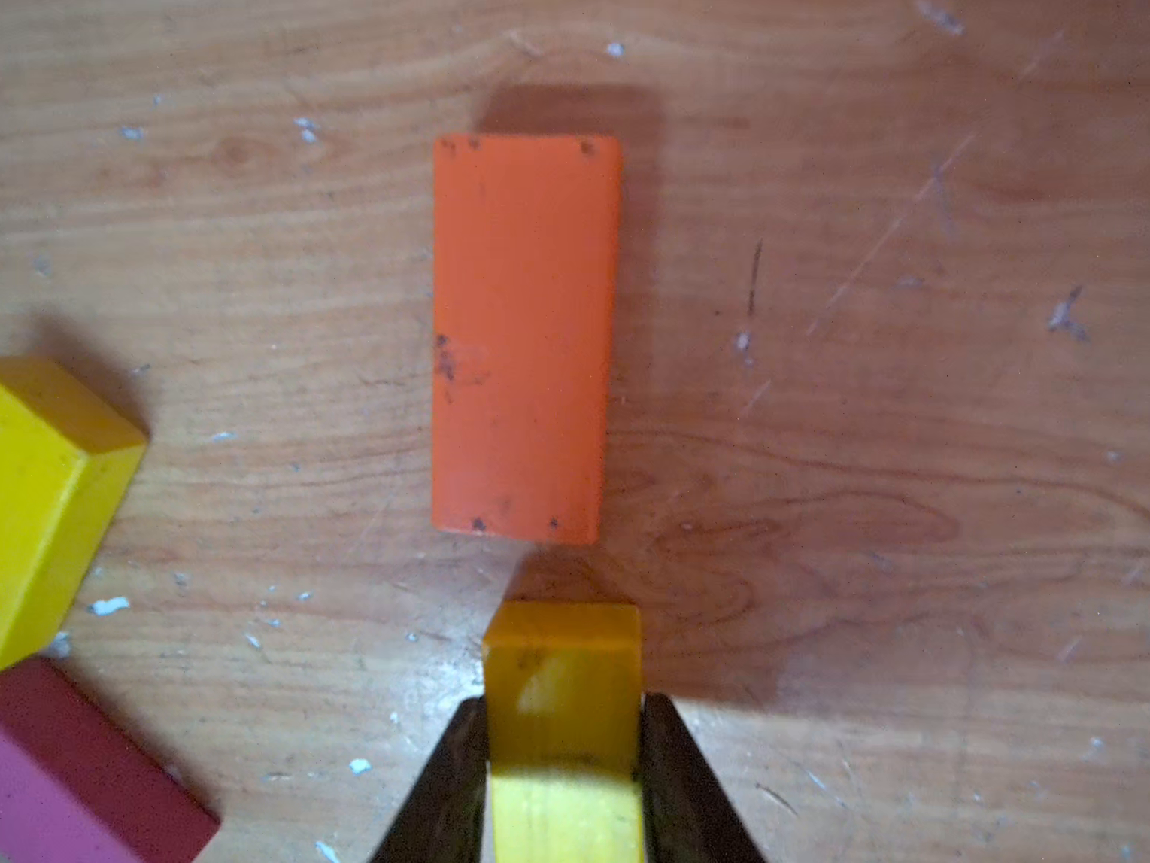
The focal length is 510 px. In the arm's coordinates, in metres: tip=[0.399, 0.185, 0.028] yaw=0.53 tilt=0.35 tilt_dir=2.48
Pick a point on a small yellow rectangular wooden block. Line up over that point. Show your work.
Small yellow rectangular wooden block: pixel (562, 660)
Spot straight below the gripper: (570, 724)
Gap right in the image ≈ 0.000 m
Gap up in the image ≈ 0.016 m
Image right, in the arm's axes = (cos(yaw), sin(yaw)) = (cos(0.53), sin(0.53)) = (0.863, 0.506)
Image up, in the arm's axes = (-sin(yaw), cos(yaw)) = (-0.506, 0.863)
Move = gap right · image right + gap up · image up = 0.000 · (0.863, 0.506) + 0.016 · (-0.506, 0.863) = (-0.008, 0.014) m
Target = tip + move = (0.399, 0.185) + (-0.008, 0.014) = (0.391, 0.199) m
Distance to move = √((-0.008)² + 0.014²) = 0.016 m
Lined up before moving (within 0.02 m)? 0.016 < 0.02, so yes
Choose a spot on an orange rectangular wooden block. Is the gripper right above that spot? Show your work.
Orange rectangular wooden block: pixel (524, 332)
Spot straight below the gripper: (570, 724)
Gap right in the image ≈ -0.007 m
Gap up in the image ≈ 0.067 m
Image right, in the arm's axes = (cos(yaw), sin(yaw)) = (cos(0.53), sin(0.53)) = (0.863, 0.506)
Image up, in the arm's axes = (-sin(yaw), cos(yaw)) = (-0.506, 0.863)
Move = gap right · image right + gap up · image up = -0.007 · (0.863, 0.506) + 0.067 · (-0.506, 0.863) = (-0.040, 0.054) m
Target = tip + move = (0.399, 0.185) + (-0.040, 0.054) = (0.359, 0.239) m
Distance to move = √((-0.040)² + 0.054²) = 0.067 m
Lined up (within 0.02 m)? 0.067 ≥ 0.02, so no
